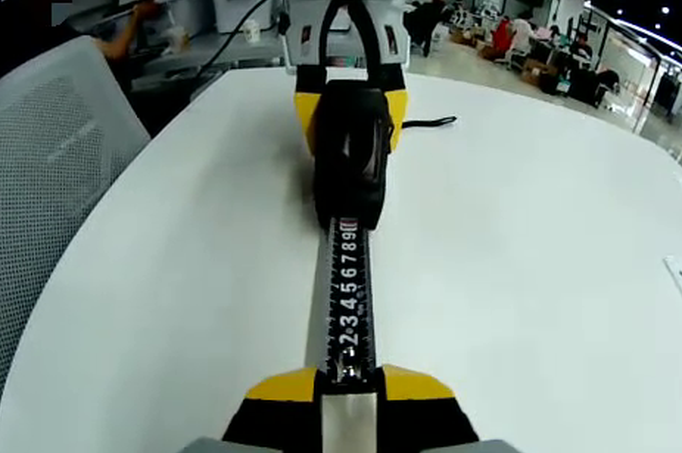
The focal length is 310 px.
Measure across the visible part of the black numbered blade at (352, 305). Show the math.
Real size ≈ 2.0 cm
Endpoints: (329, 305), (371, 305)
Size in the image = 371 − 329 = 42 px
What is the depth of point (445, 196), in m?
0.250
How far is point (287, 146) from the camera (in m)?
0.289
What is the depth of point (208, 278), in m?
0.173
